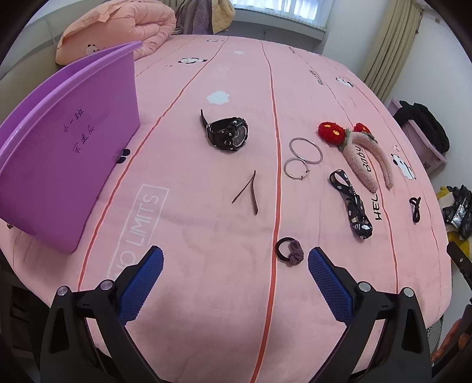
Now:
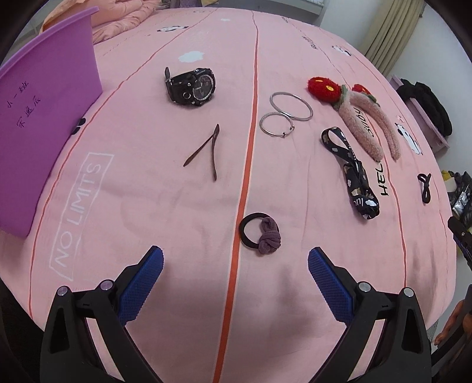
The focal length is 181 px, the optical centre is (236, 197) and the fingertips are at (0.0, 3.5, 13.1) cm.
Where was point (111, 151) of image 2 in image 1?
[165, 186]
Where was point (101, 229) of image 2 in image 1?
[166, 250]
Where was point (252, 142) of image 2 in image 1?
[279, 184]
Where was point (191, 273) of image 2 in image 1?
[244, 280]
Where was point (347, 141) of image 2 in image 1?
[348, 181]
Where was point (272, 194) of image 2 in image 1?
[295, 223]
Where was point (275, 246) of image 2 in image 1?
[300, 259]
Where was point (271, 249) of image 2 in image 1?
[298, 261]
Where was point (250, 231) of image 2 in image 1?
[283, 250]
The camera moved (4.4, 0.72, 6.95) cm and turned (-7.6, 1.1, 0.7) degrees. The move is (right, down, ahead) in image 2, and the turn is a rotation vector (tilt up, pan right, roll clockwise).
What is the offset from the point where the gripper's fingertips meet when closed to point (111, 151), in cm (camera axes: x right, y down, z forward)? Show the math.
Match in image 1: (165, 186)
Lens distortion: too large to triangulate
Estimated depth ≈ 17.9 cm
Right of the camera ≈ -15.4 cm
Down from the camera ≈ -5.6 cm
Offset = (right, down, depth) - fingertips = (-15.4, -5.6, 17.9) - (0.0, 3.5, 13.1) = (-15.4, -9.1, 4.8) cm
Between the fingers? no
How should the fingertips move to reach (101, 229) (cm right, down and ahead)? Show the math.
Match in image 1: (166, 250)
Lens distortion: too large to triangulate
Estimated depth ≈ 14.1 cm
Right of the camera ≈ -13.5 cm
Down from the camera ≈ 3.2 cm
Offset = (right, down, depth) - fingertips = (-13.5, 3.2, 14.1) - (0.0, 3.5, 13.1) = (-13.5, -0.3, 1.0) cm
Between the fingers? no
